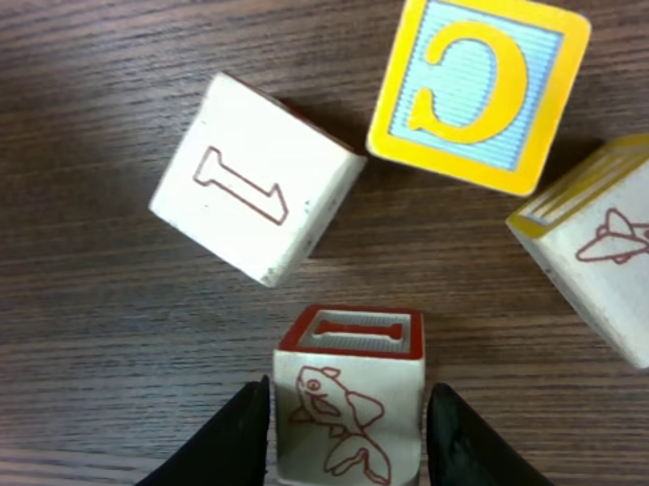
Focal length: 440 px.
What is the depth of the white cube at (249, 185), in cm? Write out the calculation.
True span ~ 3.0 cm
Edges: (208, 250), (294, 115)
Apparent span = sqrt((294 - 208)**2 + (250 - 115)**2) = 160 px
Depth = focal length * true span / apparent span = 440 * 3.0 / 160 = 8.2 cm
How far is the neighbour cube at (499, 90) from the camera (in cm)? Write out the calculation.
True span ~ 2.9 cm
Edges: (390, 60), (562, 108)
Apparent span = sqrt((562 - 390)**2 + (108 - 60)**2) = 179 px
Depth = focal length * true span / apparent span = 440 * 2.9 / 179 = 7.1 cm
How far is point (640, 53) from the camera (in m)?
0.09
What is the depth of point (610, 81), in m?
0.10
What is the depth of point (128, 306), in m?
0.12
